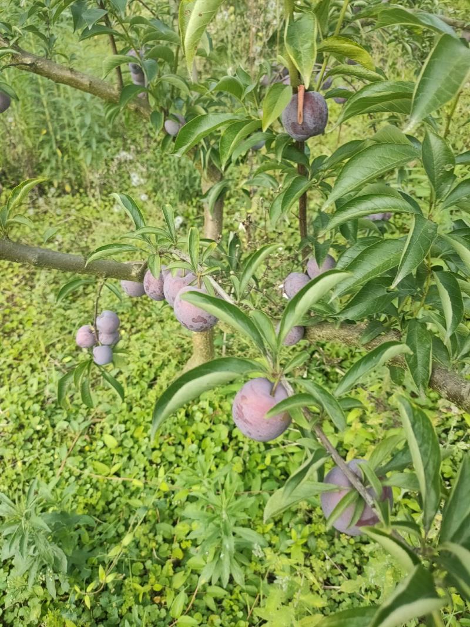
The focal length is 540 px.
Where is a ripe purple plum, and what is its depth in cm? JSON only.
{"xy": [349, 510], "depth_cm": 40.4}
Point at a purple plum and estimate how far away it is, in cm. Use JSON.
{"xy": [258, 409], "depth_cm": 40.0}
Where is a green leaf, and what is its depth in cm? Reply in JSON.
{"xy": [423, 456], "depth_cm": 34.8}
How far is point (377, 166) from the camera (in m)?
0.378
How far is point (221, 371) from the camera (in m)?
0.370
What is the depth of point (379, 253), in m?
0.423
